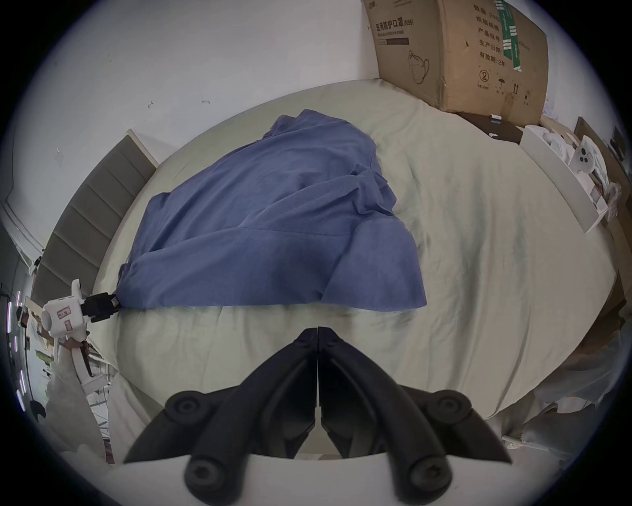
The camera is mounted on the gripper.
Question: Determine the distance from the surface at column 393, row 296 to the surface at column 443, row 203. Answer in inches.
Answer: 5.7 inches

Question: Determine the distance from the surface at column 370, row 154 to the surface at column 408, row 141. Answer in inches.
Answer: 3.9 inches

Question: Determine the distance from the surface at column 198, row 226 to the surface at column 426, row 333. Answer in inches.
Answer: 14.5 inches

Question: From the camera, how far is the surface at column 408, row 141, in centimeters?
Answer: 27.6 centimeters

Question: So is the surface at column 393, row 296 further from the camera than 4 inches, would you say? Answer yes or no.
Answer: Yes

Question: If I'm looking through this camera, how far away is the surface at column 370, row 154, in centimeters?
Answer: 26.1 centimeters

